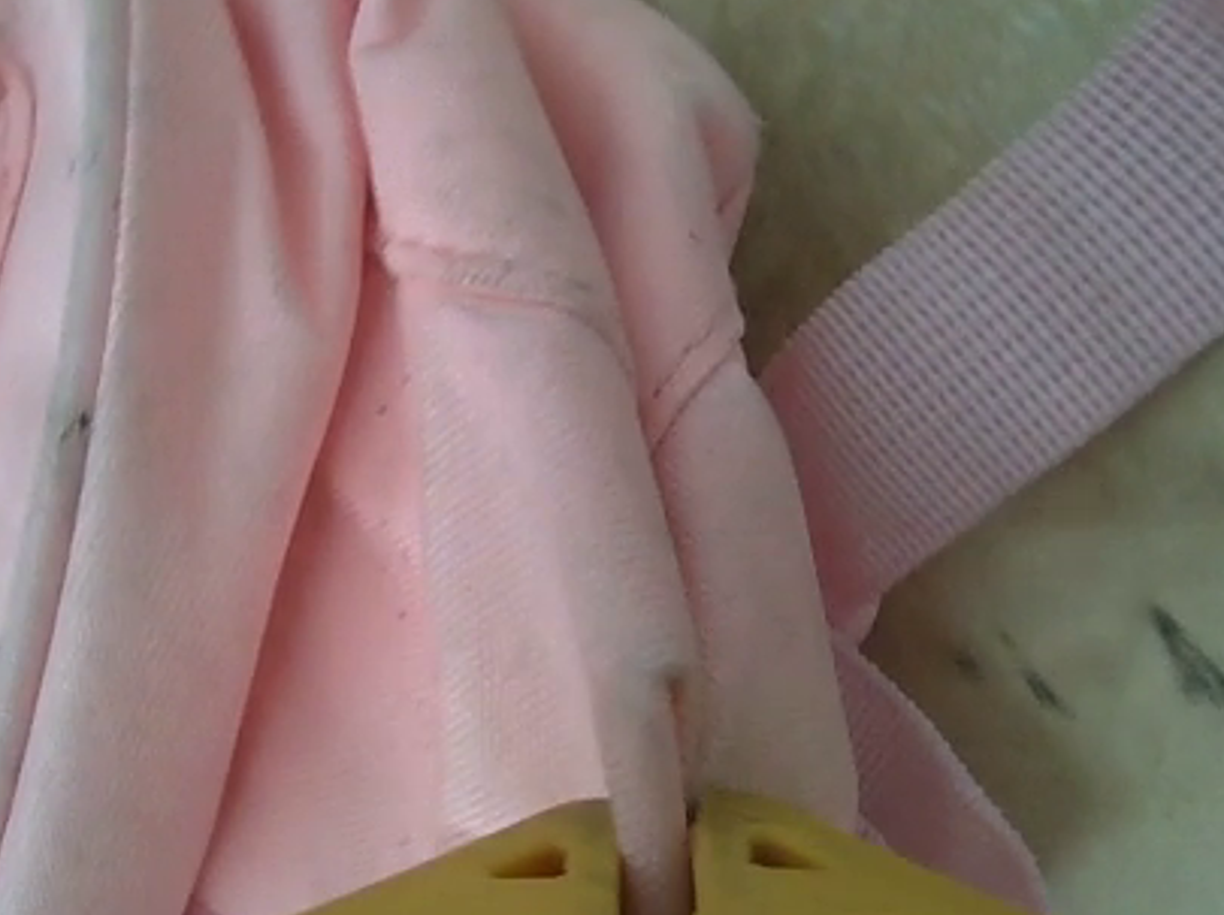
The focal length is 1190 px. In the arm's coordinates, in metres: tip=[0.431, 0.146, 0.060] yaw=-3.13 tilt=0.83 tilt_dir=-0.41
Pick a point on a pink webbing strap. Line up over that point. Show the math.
Pink webbing strap: pixel (1149, 224)
Where the gripper would land: (909, 732)
Gap right in the image ~ 0.017 m
Gap up in the image ~ 0.049 m
Image right, in the arm's axes = (cos(yaw), sin(yaw)) = (cos(-3.13), sin(-3.13)) = (-1.000, -0.012)
Image up, in the arm's axes = (-sin(yaw), cos(yaw)) = (0.012, -1.000)
Move = gap right * image right + gap up * image up = 0.017 * (-1.000, -0.012) + 0.049 * (0.012, -1.000) = (-0.016, -0.049) m
Goal = tip + move = (0.431, 0.146) + (-0.016, -0.049) = (0.415, 0.097) m
Distance to move = sqrt((-0.016)**2 + (-0.049)**2) = 0.052 m
Lined up to begin with (within 0.02 m)? 0.052 >= 0.02, so no
